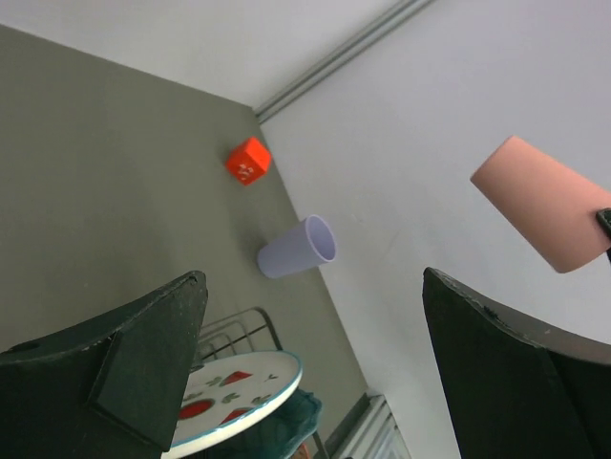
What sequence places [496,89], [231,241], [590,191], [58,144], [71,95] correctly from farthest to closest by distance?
1. [496,89]
2. [231,241]
3. [71,95]
4. [58,144]
5. [590,191]

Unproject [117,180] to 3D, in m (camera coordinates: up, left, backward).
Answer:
(0.068, 0.264, -0.509)

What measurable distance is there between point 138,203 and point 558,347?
53.8cm

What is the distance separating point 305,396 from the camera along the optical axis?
38.2 centimetres

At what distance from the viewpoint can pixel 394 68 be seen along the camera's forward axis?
779 millimetres

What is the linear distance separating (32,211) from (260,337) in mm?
359

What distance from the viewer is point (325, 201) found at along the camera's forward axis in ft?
2.887

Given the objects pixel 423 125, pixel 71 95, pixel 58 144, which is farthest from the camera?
pixel 423 125

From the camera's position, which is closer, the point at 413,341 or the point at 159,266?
the point at 159,266

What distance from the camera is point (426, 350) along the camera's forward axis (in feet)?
2.604

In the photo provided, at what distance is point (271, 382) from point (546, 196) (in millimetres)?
314

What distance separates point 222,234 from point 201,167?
0.424ft

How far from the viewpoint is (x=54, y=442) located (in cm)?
6.8

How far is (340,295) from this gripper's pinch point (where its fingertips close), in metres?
0.746

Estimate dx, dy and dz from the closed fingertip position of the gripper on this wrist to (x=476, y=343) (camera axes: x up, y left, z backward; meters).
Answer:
(-0.011, -0.043, 0.051)

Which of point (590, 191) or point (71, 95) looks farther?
point (71, 95)

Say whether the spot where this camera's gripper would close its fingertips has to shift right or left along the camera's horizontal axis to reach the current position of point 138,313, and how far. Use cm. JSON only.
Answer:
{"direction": "left", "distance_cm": 4.6}

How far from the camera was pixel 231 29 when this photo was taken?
2.074 ft

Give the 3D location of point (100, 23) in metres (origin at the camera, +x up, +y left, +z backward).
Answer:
(0.290, 0.294, -0.518)

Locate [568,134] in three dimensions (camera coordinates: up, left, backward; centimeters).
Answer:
(16.7, -45.1, -64.5)

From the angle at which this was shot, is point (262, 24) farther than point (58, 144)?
Yes

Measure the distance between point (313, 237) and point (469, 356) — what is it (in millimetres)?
578

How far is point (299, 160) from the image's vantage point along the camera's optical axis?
35.61 inches

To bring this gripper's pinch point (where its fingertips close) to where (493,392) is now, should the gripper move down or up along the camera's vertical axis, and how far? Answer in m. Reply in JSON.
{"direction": "down", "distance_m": 0.020}

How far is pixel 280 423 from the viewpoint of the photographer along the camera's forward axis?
365mm

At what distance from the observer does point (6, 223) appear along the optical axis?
377 millimetres

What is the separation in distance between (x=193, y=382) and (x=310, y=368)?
0.309m
